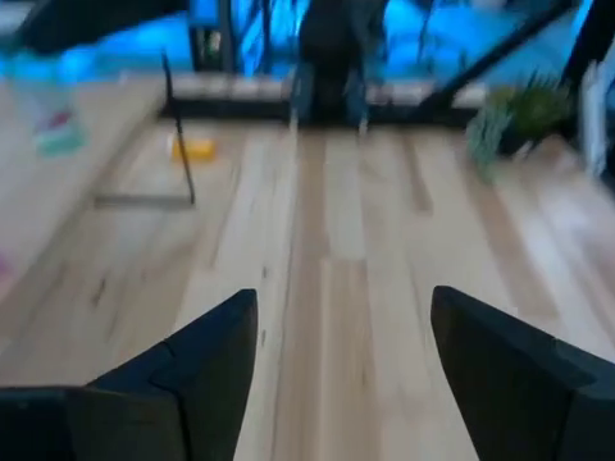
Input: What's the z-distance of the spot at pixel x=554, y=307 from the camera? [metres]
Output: 0.389 metres
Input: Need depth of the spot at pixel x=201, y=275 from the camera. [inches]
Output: 16.2 inches
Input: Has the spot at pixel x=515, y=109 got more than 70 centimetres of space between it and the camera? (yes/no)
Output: no
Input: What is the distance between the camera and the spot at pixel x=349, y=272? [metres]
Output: 0.419 metres
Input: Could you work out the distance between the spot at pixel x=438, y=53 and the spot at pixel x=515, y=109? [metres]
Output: 2.938 metres
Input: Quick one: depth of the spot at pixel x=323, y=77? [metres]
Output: 0.632 metres
